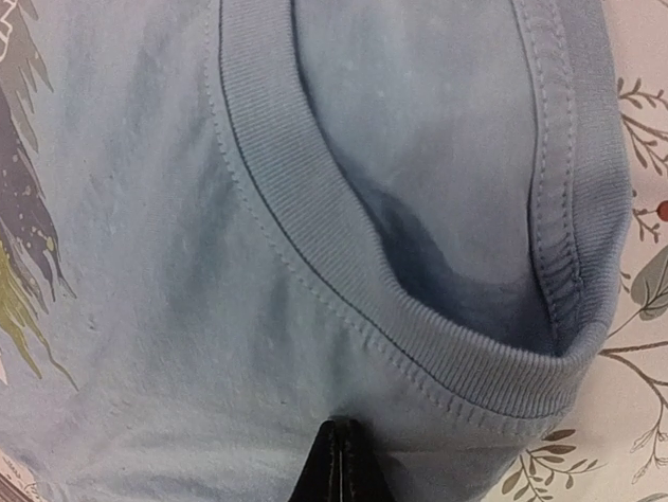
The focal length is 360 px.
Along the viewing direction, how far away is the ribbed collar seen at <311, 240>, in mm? 84
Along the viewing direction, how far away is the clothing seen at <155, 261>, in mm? 97
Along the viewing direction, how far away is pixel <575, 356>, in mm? 69
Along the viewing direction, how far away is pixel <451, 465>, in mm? 87
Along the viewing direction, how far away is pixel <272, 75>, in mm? 80
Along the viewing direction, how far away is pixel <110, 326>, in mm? 107
